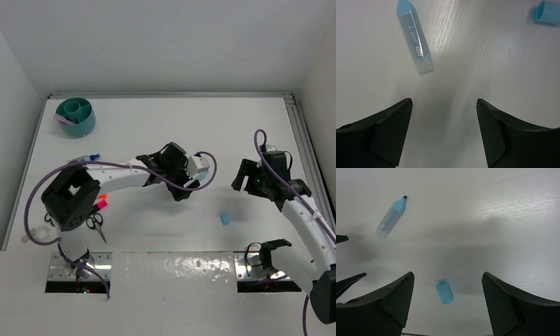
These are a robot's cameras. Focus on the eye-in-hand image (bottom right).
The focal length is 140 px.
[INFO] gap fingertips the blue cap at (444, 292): 123 mm
